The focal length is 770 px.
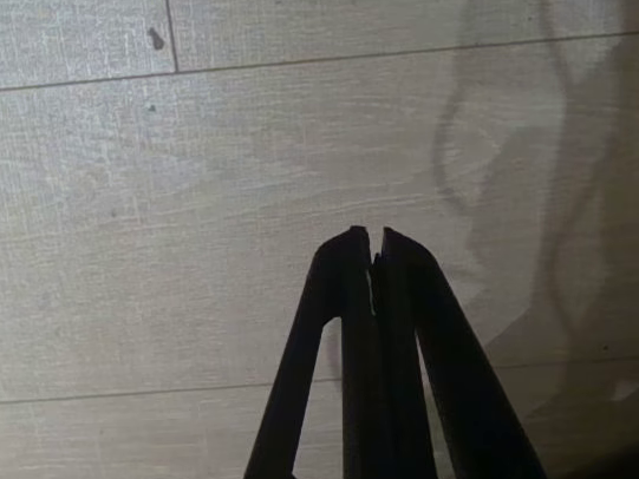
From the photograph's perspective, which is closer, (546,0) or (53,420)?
(546,0)

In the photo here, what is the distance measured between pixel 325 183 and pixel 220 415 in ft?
0.556

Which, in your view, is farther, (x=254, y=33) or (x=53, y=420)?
(x=53, y=420)

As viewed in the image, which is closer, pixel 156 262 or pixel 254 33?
pixel 254 33

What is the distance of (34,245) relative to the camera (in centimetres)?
45.4

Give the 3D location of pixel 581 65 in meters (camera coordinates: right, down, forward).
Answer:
(0.141, -0.093, 0.419)

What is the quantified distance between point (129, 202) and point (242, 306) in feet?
0.300

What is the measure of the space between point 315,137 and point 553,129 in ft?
0.431

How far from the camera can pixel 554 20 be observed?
1.351ft

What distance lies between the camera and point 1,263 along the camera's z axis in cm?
45.8

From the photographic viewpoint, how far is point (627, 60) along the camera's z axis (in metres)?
0.419

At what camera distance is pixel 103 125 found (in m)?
0.430

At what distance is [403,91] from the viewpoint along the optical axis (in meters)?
0.424

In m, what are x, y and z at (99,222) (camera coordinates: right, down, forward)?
(-0.128, -0.010, 0.449)

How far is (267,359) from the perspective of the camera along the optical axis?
1.567 ft

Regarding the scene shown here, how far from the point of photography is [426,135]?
43.2cm

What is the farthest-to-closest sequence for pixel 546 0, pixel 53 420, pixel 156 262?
pixel 53 420 > pixel 156 262 > pixel 546 0

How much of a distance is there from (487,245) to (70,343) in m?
0.263

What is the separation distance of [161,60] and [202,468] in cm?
26.6

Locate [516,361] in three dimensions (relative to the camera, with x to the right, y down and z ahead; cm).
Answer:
(12.4, 7.6, 48.0)

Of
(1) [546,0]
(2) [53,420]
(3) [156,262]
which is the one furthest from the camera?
(2) [53,420]

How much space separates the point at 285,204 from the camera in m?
0.446
